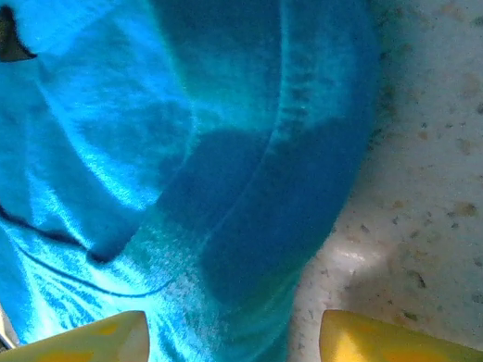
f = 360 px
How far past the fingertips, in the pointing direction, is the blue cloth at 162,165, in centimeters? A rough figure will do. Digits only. 2
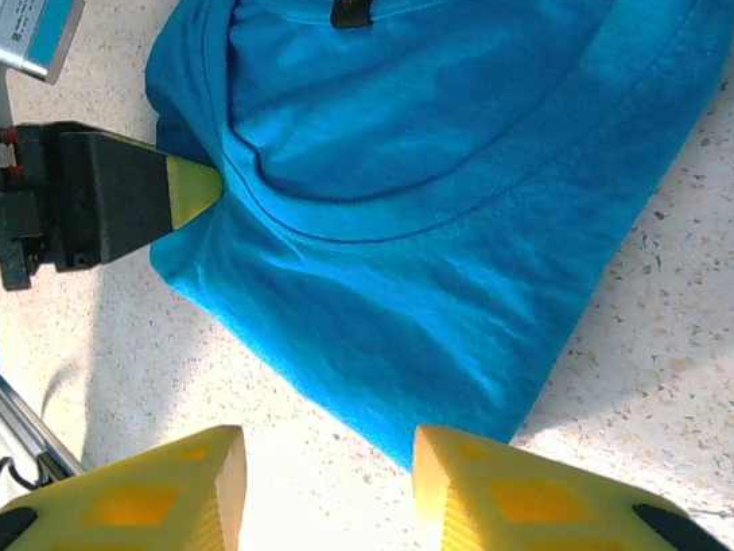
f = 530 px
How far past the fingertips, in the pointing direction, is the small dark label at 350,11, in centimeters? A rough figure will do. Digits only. 14
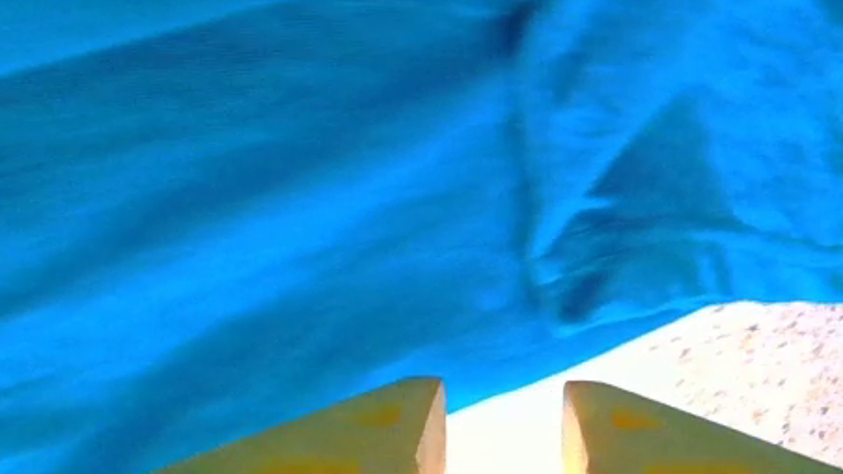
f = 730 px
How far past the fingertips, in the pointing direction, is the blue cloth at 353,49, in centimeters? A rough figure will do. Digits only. 6
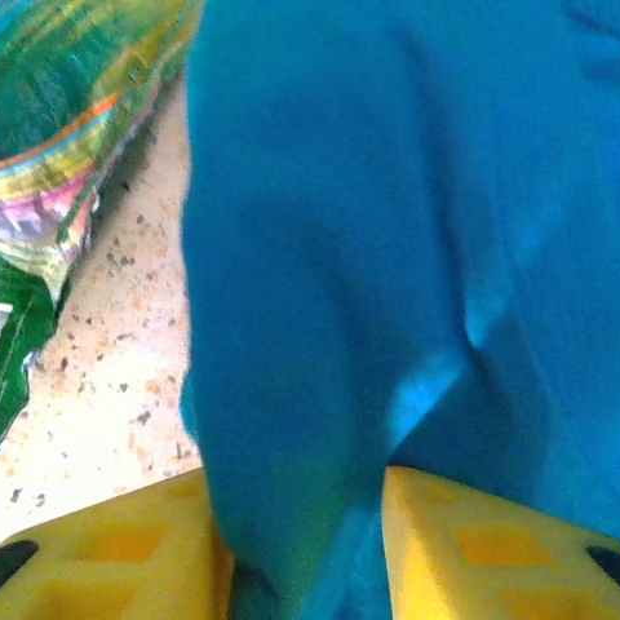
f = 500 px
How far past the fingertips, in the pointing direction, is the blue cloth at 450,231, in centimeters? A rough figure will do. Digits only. 3
